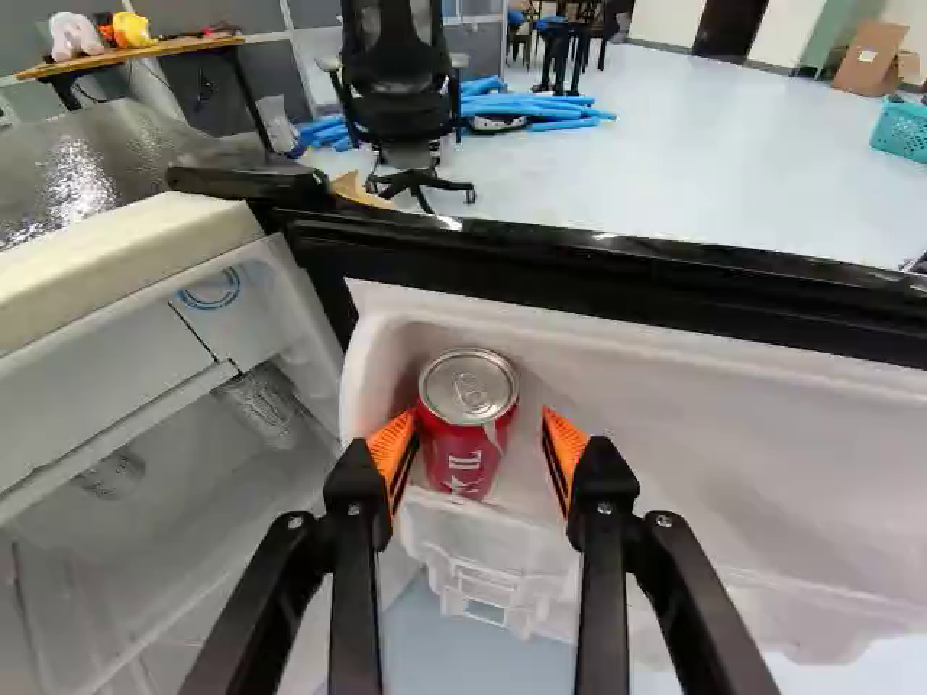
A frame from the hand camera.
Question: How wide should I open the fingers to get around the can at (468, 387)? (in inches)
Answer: 1.9in

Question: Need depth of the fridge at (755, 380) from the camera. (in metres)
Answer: 0.162m

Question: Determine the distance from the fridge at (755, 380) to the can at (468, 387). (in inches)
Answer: 5.4in

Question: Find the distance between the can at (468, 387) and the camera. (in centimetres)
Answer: 18.1cm

